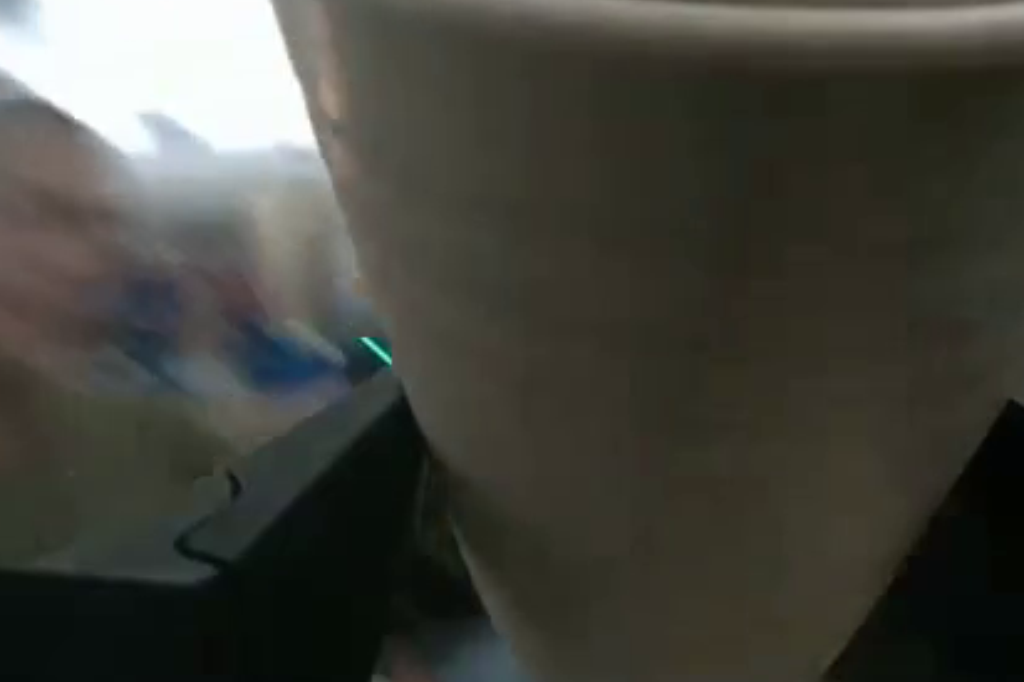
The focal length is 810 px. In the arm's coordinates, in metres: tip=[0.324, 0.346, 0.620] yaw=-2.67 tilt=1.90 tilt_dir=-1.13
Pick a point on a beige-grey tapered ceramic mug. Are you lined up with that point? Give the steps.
Beige-grey tapered ceramic mug: pixel (752, 60)
Where the gripper would land, going straight down: (670, 387)
Gap right in the picture ~ 0.000 m
Gap up in the picture ~ -0.065 m (measured parallel to the ground, though from here the point appears above the landing spot)
Picture right, in the arm's axes = (cos(yaw), sin(yaw)) = (cos(-2.67), sin(-2.67)) = (-0.891, -0.454)
Picture up, in the arm's axes = (-sin(yaw), cos(yaw)) = (0.454, -0.891)
Move = gap right * picture right + gap up * picture up = 0.000 * (-0.891, -0.454) + (-0.065) * (0.454, -0.891) = (-0.030, 0.058) m
New position = tip + move = (0.324, 0.346) + (-0.030, 0.058) = (0.294, 0.404) m
Length of the move = sqrt((-0.030)**2 + 0.058**2) = 0.065 m
Lined up (within 0.02 m)? 0.065 >= 0.02, so no
